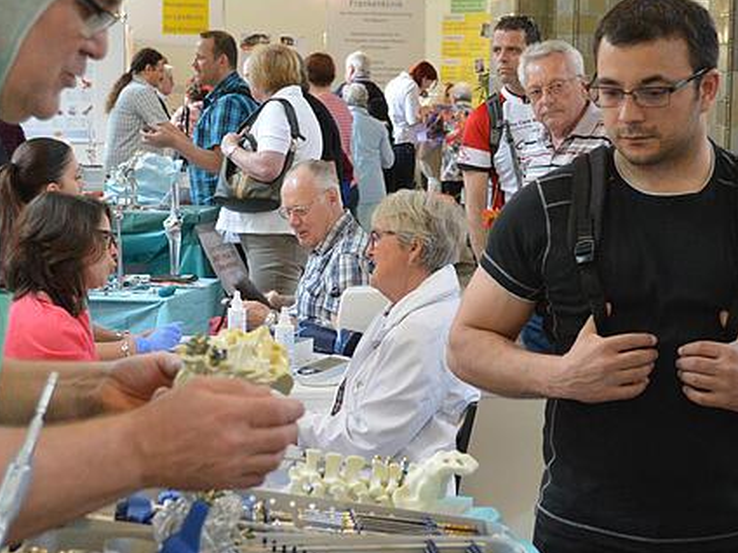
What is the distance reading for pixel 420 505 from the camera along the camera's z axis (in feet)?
9.14

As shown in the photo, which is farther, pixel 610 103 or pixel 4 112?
pixel 610 103

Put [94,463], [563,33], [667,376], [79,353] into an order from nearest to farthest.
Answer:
1. [94,463]
2. [667,376]
3. [79,353]
4. [563,33]

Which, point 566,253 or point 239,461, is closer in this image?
point 239,461

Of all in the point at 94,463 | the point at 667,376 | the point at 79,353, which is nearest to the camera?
the point at 94,463

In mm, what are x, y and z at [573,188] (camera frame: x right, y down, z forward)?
(381, -164, 2770)

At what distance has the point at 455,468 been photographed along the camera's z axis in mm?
2805

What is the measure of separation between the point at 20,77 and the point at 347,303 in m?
3.95

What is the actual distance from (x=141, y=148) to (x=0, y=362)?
759 cm

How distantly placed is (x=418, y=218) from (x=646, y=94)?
1830 mm

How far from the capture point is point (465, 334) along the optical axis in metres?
2.95

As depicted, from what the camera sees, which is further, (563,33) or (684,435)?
(563,33)

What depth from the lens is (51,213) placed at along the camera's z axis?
4552 millimetres

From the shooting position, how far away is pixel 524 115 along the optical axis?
666 cm

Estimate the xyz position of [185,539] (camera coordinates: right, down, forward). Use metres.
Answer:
(-0.24, 0.34, 1.93)

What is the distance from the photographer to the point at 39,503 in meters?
1.41

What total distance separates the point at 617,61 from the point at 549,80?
2.76 m

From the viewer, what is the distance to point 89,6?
1.56 metres

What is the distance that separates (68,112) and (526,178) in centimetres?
692

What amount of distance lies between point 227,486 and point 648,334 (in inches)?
52.5

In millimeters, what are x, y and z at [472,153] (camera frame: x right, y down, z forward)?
(477, -565, 6841)

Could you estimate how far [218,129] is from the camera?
27.1ft

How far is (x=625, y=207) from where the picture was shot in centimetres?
275
